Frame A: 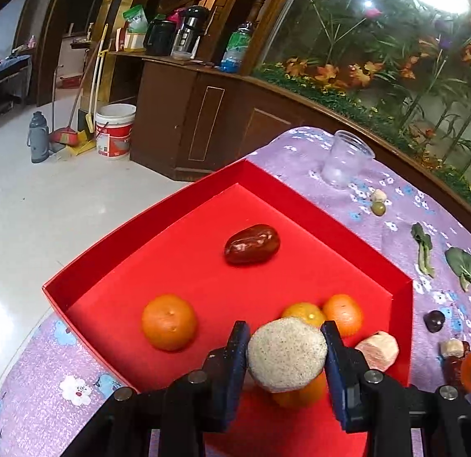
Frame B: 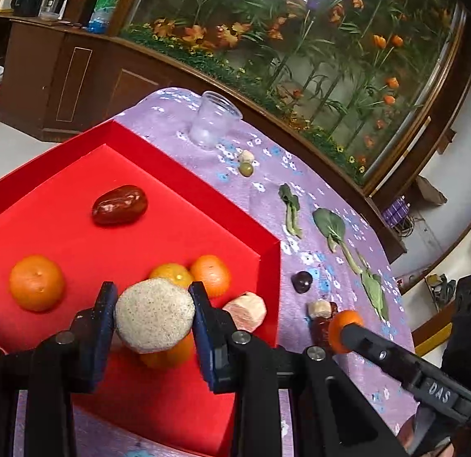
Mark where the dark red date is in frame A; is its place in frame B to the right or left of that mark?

left

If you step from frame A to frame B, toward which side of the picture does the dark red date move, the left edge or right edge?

left edge

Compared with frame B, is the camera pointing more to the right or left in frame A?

left

